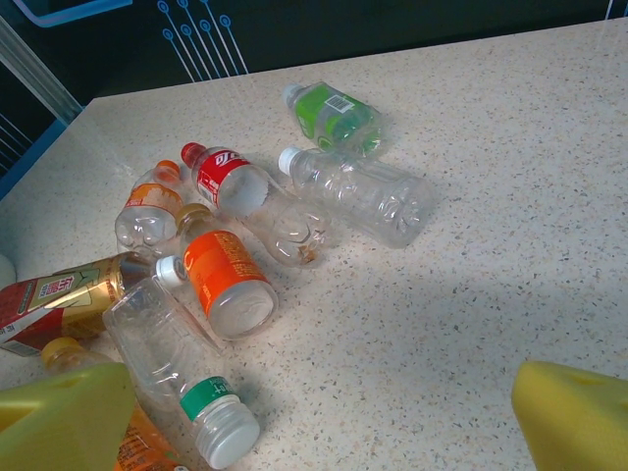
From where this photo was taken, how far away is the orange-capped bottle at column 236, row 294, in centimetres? 29.5 cm.
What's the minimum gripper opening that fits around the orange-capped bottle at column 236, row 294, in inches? 2.1 in.
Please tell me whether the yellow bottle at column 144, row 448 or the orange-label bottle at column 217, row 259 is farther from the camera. The orange-label bottle.
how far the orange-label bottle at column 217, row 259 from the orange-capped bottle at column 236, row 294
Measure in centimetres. 4.1 cm.
